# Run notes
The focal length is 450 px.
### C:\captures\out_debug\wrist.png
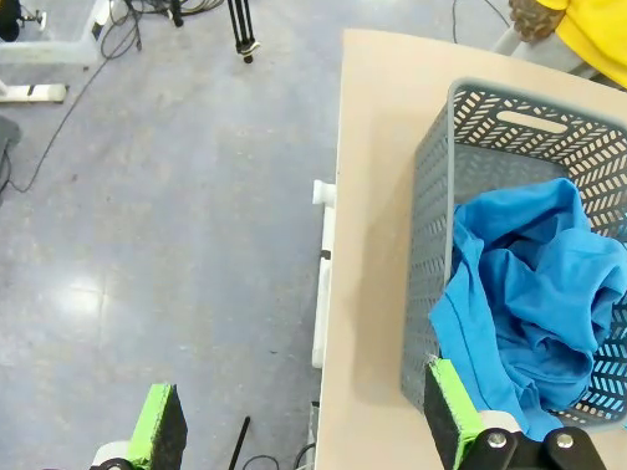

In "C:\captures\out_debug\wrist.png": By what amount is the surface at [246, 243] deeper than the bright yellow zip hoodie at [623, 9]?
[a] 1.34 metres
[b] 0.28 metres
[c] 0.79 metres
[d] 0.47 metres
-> [c]
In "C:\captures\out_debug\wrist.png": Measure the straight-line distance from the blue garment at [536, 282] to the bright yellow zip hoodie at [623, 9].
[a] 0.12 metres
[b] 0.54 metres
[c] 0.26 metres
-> [b]
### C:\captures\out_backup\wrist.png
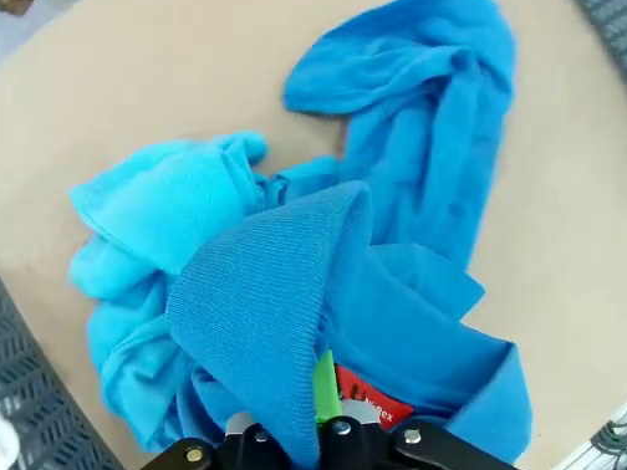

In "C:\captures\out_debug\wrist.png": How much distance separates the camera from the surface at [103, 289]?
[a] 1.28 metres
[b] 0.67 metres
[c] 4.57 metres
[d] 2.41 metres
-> [a]
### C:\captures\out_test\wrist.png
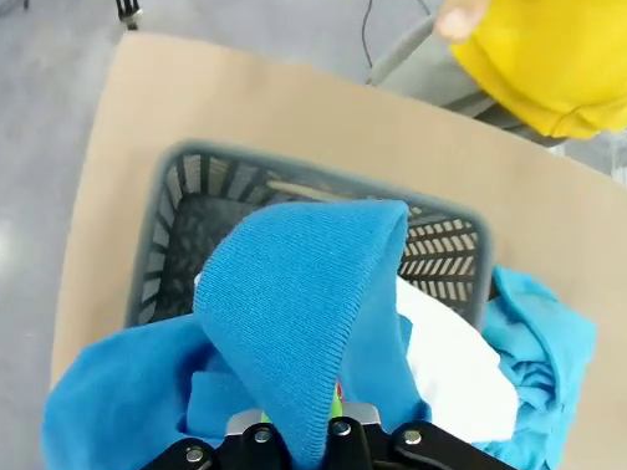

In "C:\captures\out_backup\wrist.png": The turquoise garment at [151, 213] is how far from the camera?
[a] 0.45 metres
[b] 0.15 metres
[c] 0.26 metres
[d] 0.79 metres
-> [c]
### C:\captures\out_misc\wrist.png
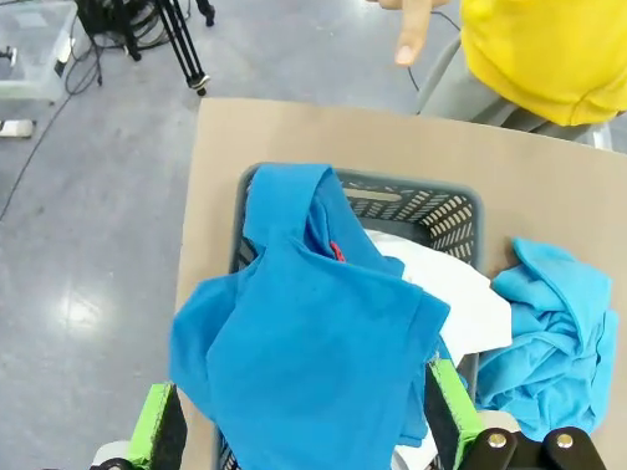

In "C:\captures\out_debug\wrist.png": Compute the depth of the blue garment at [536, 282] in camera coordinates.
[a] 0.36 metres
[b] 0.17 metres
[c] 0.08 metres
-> [a]
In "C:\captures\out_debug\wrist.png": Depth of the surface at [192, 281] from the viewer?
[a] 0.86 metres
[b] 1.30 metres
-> [b]
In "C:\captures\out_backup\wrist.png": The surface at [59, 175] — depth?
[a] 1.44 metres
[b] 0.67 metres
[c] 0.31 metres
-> [c]
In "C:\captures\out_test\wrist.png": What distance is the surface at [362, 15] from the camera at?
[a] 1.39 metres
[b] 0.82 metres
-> [a]
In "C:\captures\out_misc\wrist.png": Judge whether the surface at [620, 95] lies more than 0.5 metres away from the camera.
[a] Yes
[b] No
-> [a]
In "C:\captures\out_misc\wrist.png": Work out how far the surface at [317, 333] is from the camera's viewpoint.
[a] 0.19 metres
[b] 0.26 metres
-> [b]
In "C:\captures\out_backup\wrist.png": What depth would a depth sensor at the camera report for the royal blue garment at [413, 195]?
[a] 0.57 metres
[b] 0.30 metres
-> [b]
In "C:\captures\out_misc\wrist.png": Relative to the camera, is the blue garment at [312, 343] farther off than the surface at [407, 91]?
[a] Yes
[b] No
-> [b]
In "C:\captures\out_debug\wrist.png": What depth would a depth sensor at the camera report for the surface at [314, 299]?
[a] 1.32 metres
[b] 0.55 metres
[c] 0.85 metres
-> [a]
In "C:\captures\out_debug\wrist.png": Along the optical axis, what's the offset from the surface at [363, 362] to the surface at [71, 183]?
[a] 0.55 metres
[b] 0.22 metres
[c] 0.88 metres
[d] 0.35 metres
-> [c]
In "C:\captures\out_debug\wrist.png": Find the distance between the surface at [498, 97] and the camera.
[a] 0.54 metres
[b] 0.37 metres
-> [b]
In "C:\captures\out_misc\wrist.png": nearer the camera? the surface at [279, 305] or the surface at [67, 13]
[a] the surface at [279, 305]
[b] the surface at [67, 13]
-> [a]
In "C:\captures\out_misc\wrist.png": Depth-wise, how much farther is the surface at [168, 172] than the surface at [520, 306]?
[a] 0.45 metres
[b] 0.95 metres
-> [b]
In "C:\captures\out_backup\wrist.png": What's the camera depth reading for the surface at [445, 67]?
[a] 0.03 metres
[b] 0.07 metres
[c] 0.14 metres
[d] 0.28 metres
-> [d]
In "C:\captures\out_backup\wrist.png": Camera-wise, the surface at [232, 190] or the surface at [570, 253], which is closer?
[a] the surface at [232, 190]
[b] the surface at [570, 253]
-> [a]
